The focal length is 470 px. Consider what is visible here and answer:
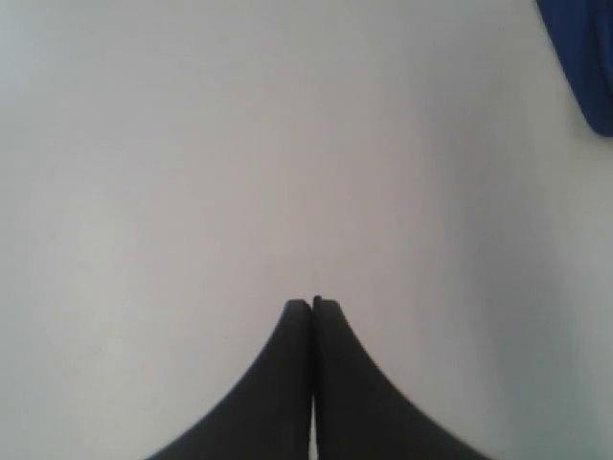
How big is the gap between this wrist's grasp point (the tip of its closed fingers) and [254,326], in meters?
0.220

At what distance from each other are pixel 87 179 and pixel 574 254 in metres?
0.362

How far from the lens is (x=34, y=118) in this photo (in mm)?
343

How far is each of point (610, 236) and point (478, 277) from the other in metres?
0.109

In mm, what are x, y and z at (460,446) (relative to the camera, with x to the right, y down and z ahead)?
(20, 31, 62)

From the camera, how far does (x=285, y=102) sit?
361 millimetres

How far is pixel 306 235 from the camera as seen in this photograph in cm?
34.5

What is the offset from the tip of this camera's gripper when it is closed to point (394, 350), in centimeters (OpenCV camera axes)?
(6.2, 6.8, 21.6)

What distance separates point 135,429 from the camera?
0.313 m

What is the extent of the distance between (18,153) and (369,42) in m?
0.272

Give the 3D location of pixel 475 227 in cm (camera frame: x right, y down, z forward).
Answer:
(12.8, 1.4, 35.6)

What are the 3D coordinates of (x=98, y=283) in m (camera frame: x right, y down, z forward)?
(-0.143, 0.051, 0.328)

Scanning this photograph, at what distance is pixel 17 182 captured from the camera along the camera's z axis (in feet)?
1.098

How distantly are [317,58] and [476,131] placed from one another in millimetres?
136

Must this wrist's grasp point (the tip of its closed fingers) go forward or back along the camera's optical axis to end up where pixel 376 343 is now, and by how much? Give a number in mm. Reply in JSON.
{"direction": "forward", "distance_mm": 216}

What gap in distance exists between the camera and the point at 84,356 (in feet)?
1.048

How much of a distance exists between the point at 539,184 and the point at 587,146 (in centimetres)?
5.1

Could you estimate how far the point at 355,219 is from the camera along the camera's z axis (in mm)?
351

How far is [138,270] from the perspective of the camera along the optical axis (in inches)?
13.07

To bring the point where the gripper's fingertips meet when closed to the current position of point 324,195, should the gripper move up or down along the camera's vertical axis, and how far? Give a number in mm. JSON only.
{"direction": "up", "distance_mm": 41}

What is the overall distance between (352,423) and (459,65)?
36.0cm

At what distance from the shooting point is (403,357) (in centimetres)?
33.5
